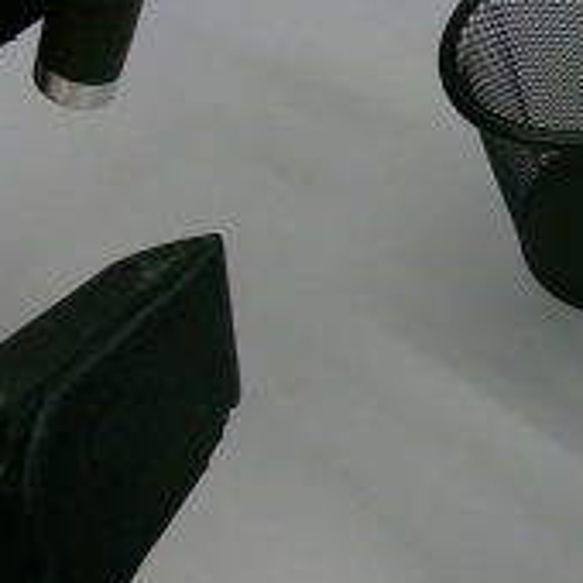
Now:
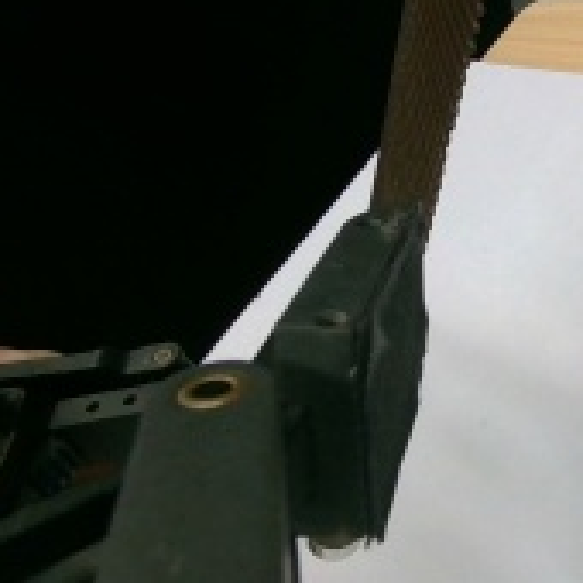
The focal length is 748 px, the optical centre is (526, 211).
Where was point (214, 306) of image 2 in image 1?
out of view
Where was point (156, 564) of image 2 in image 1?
on the gripper
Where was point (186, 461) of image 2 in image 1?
on the gripper
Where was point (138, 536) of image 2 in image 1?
on the gripper
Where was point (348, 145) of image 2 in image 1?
out of view
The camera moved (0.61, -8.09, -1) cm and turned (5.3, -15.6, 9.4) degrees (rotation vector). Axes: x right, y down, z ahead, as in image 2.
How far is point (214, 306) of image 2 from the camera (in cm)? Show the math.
In image 1: out of view, so can't triangulate
Depth by eye ≈ 126.0 cm
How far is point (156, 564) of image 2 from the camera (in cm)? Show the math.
In image 1: it moves with the camera, so can't triangulate
Depth by eye ≈ 4.9 cm
